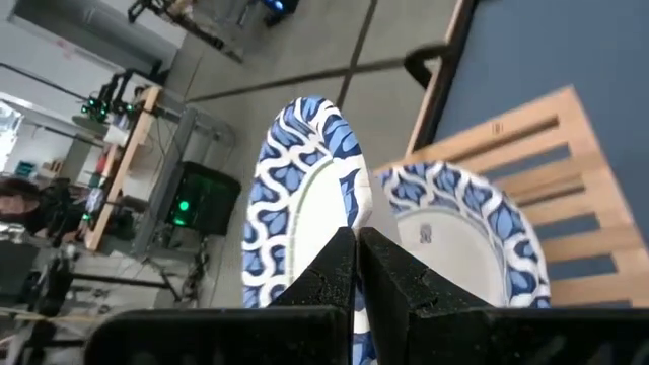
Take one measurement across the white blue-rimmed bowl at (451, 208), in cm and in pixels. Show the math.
Physical span ≈ 14.2 cm
Edges: (385, 171), (549, 288)
Span in the image = √((549 - 385)² + (288 - 171)²) = 201 px
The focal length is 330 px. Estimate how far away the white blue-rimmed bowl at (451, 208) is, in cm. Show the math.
Depth = focal length × physical span / span in the image = 330 × 14.2 / 201 = 23.3 cm
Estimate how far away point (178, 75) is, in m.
4.821
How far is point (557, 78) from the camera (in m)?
0.414
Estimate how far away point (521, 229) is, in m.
0.185
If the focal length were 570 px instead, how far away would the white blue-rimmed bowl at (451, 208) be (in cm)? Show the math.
Depth = focal length × physical span / span in the image = 570 × 14.2 / 201 = 40.3 cm
